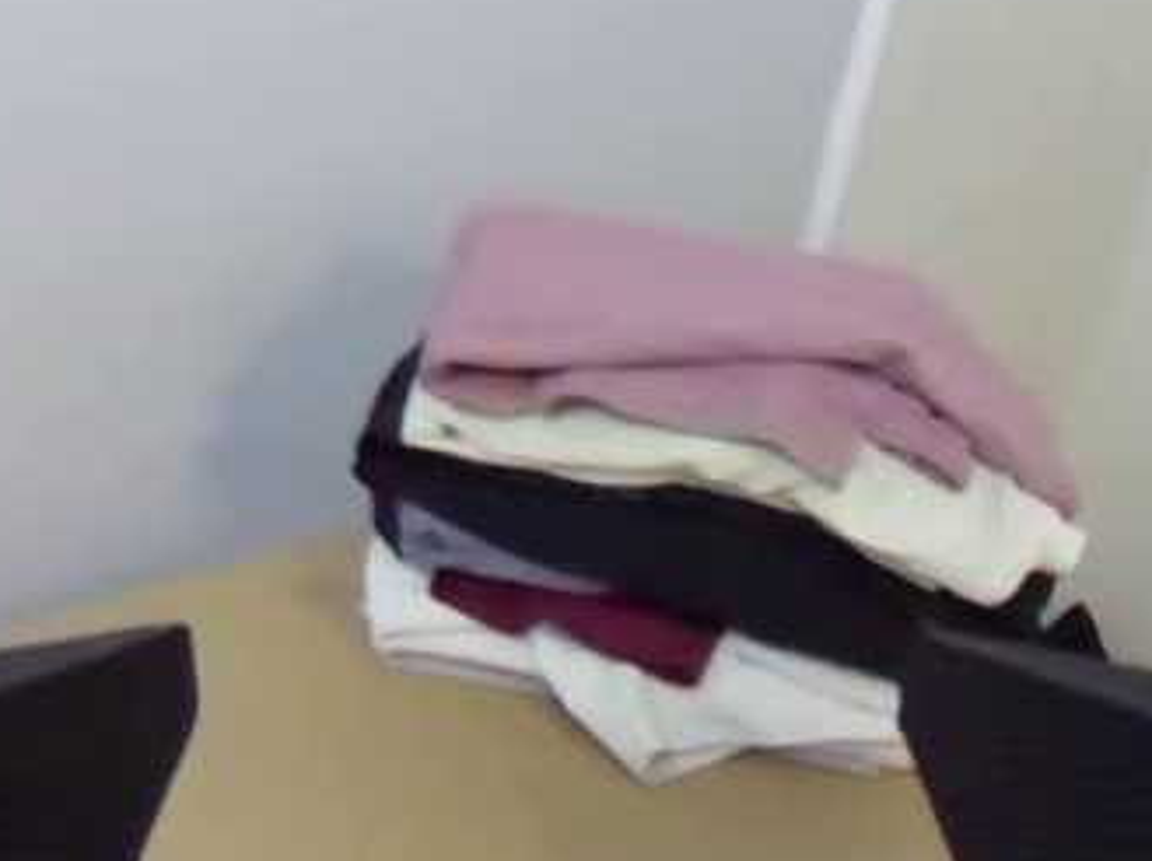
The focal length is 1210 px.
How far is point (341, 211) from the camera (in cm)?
70.8
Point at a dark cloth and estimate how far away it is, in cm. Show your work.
Location: (646, 638)
Opposite edges: (430, 582), (707, 658)
Apparent size = √((707 − 430)² + (658 − 582)²) = 287 px
True size ≈ 13.8 cm
Depth = focal length × true size ÷ apparent size = 1210 × 13.8 ÷ 287 = 58.2 cm
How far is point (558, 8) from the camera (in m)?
0.753
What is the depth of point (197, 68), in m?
0.601
